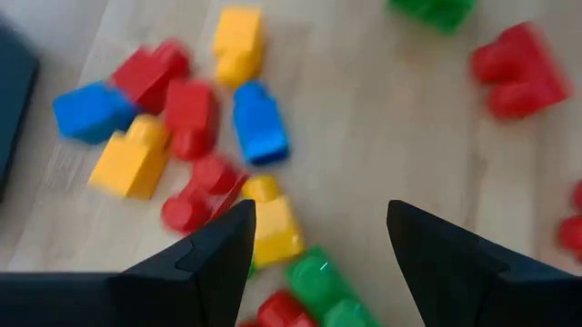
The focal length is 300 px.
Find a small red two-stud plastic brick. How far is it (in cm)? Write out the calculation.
Position in the image: (191, 101)
Edge pixels: (192, 81), (192, 159)
Apparent size = 159 − 81 = 78 px
Physical size ≈ 5.7 cm
Distance from the camera = focal length × physical size ÷ apparent size = 300 × 5.7 ÷ 78 = 21.9 cm
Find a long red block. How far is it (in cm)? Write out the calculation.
Position in the image: (209, 194)
Edge pixels: (177, 231), (229, 162)
Apparent size = √((229 − 177)² + (231 − 162)²) = 86 px
Physical size ≈ 5.5 cm
Distance from the camera = focal length × physical size ÷ apparent size = 300 × 5.5 ÷ 86 = 19.2 cm
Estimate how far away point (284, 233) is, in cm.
18.8
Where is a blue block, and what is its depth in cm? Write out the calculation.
Position in the image: (259, 127)
Edge pixels: (235, 129), (280, 116)
Apparent size = √((280 − 235)² + (129 − 116)²) = 47 px
Physical size ≈ 3.2 cm
Distance from the camera = focal length × physical size ÷ apparent size = 300 × 3.2 ÷ 47 = 20.4 cm
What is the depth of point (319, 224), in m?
0.218
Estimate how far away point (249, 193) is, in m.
0.199
